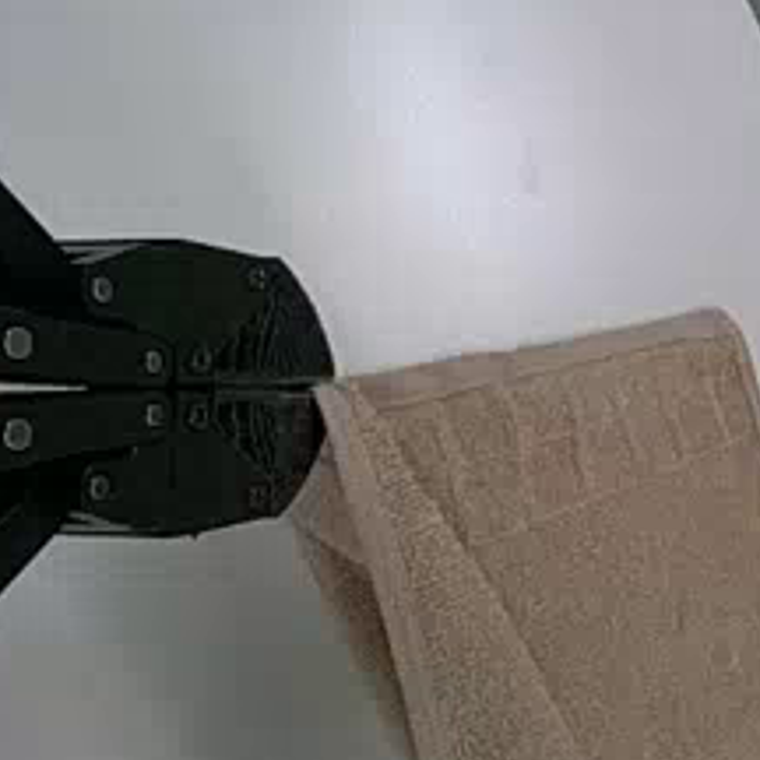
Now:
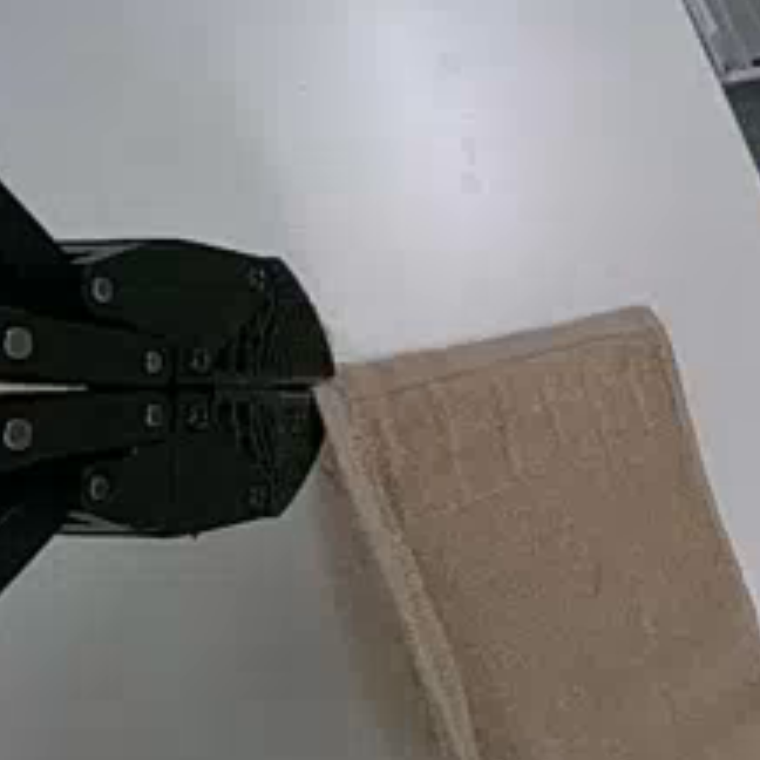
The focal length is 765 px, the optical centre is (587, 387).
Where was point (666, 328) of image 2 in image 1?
[742, 333]
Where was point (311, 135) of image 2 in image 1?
[358, 115]
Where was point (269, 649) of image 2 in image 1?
[312, 700]
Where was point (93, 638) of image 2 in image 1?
[108, 690]
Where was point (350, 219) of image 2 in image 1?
[400, 208]
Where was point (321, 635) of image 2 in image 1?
[373, 682]
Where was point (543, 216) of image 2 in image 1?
[607, 209]
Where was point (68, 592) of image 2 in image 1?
[79, 635]
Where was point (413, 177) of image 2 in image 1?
[468, 164]
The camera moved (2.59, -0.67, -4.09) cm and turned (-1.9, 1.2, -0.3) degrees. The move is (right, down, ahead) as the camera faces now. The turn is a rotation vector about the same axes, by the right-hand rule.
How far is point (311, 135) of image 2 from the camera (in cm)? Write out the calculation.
In image 1: (358, 115)
Lens distortion: small
Corrected for the turn = (358, 115) rotated by (1.9, -1.2, 0.3) degrees = (339, 83)
Disparity in y = 83 - 135 = -52 px
Pixels from centre = 83 - 387 = -304 px
Depth = (focal length · move down - pixels from centre · move ahead) / disparity = (765 · (-0.67) - (-304) · (-4.09)) / (-52) = (-512.55 - 1243.36) / (-52) = -1755.91 / (-52) = 33.8 cm
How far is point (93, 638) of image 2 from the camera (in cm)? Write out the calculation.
In image 1: (108, 690)
Lens distortion: small
Corrected for the turn = (108, 690) rotated by (1.9, -1.2, 0.3) degrees = (90, 662)
Disparity in y = 662 - 638 = 24 px
Pixels from centre = 662 - 387 = 275 px
Depth = (focal length · move down - pixels from centre · move ahead) / disparity = (765 · (-0.67) - 275 · (-4.09)) / 24 = (-512.55 - (-1124.75)) / 24 = 612.2 / 24 = 25.5 cm
